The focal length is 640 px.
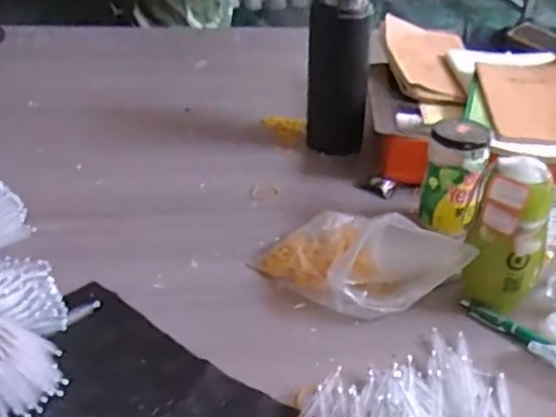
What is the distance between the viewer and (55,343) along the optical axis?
58.3 cm

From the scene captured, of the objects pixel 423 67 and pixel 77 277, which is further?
pixel 423 67

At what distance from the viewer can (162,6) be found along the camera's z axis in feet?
5.012

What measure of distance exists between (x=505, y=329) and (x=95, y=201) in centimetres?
49.3

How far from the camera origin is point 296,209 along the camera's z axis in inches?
30.86

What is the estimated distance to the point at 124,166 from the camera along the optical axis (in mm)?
870

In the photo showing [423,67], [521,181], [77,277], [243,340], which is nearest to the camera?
[521,181]

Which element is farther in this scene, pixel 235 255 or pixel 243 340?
pixel 235 255

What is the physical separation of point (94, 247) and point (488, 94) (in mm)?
533

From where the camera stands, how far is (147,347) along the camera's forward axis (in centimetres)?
59.4

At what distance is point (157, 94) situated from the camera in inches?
46.93

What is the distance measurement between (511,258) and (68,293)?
42.0cm

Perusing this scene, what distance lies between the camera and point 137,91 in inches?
46.51

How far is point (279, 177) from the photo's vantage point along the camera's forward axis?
0.833 metres

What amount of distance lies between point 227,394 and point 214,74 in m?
0.779

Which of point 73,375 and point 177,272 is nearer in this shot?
point 73,375

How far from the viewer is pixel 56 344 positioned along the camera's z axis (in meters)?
0.584

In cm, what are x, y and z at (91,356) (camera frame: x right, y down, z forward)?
(-16.1, 13.0, 58.0)

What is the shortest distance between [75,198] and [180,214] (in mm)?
126

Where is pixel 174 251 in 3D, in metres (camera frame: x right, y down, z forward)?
(-0.108, 0.048, 0.710)

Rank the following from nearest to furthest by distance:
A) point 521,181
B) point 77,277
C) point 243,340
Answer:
point 521,181 → point 243,340 → point 77,277

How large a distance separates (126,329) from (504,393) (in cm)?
34.8

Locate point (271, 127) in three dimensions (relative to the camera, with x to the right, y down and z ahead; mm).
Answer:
(-7, -114, 941)
